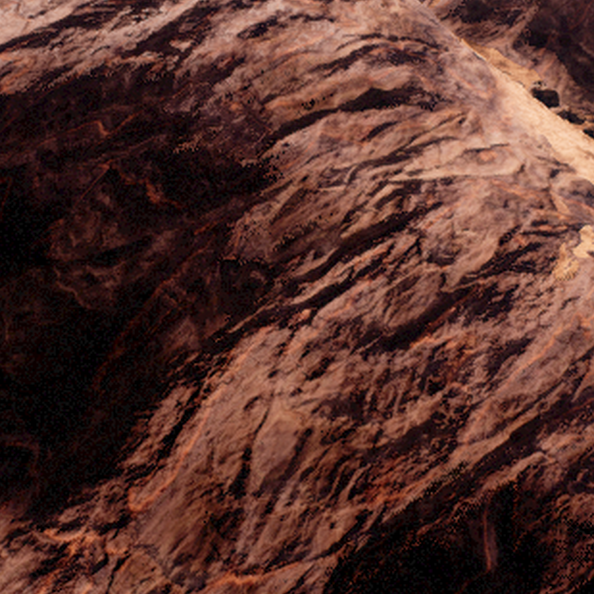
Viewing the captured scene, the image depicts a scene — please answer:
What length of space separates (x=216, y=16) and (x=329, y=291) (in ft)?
6.73

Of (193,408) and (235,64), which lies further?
(235,64)

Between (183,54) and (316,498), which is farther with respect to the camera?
(183,54)

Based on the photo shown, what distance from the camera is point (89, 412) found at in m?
3.30

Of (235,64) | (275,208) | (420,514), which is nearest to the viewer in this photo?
(420,514)

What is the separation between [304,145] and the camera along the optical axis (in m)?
3.57

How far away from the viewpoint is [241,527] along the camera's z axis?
10.1 ft

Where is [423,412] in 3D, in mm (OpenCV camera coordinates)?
(586, 512, 3062)

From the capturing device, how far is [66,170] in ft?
11.7

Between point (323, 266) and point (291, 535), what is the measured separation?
130cm

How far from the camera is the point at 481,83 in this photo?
13.6 feet

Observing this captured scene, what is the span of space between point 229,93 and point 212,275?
1155 millimetres

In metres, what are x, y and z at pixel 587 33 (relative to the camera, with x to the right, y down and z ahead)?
(3.34, -3.06, 6.88)

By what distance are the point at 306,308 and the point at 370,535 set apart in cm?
108

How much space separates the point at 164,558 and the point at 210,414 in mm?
664

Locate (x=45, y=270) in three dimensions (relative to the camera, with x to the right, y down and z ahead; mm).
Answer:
(-1452, -170, 3476)

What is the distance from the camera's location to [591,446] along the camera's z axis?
2967 mm

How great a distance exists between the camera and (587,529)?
2.88 m

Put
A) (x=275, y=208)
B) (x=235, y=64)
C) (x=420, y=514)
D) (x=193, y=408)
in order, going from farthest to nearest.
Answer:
(x=235, y=64) → (x=275, y=208) → (x=193, y=408) → (x=420, y=514)

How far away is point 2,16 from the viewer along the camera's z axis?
3.72 meters

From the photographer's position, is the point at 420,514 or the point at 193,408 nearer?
the point at 420,514

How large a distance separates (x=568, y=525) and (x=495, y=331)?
85 cm

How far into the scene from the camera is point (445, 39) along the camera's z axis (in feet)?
14.4
